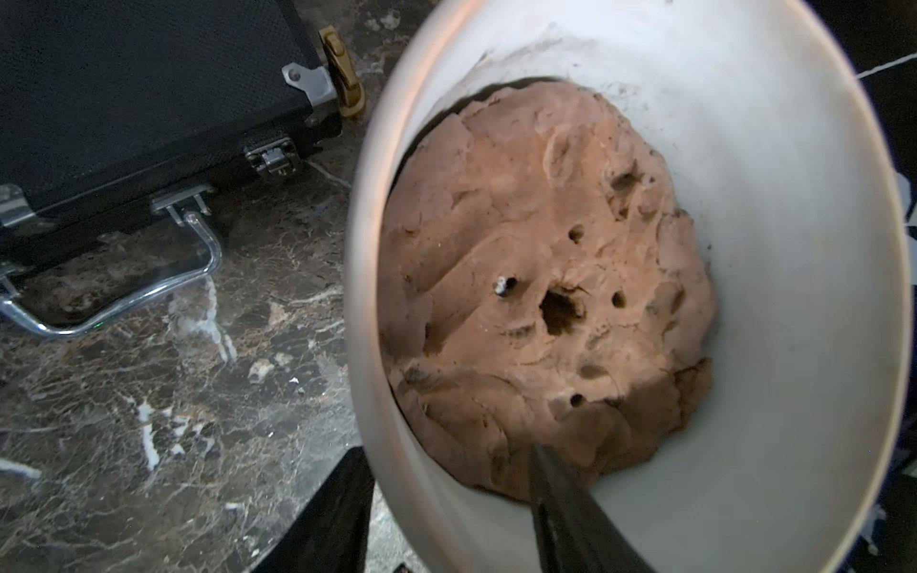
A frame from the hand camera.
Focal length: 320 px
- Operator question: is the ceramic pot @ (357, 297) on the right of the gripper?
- No.
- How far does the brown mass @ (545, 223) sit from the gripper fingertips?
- Approximately 8.7 centimeters.
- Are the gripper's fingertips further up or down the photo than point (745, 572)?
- Up.
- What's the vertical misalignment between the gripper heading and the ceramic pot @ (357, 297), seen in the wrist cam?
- Up 5.3 centimeters.
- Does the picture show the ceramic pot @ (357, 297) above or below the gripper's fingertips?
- Above.
